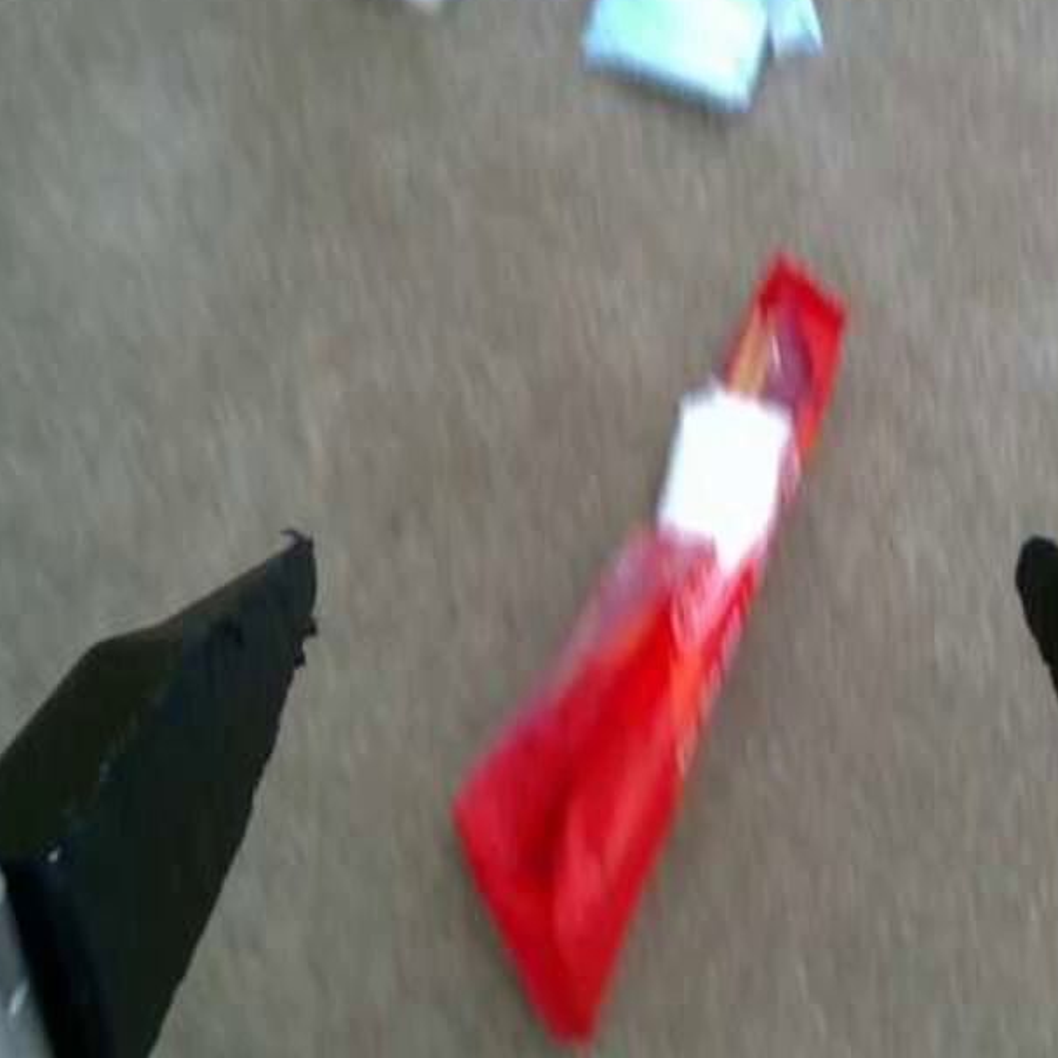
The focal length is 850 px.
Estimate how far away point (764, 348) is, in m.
0.311
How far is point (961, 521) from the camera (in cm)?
31.1
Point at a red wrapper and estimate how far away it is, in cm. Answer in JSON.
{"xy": [655, 710], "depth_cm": 25.9}
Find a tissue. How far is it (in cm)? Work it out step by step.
Position in the image: (705, 18)
Edge pixels: (585, 28), (820, 28)
Apparent size = 820 - 585 = 235 px
Actual size ≈ 10.8 cm
Depth = focal length × actual size / apparent size = 850 × 10.8 / 235 = 39.1 cm
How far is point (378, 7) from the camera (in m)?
0.413
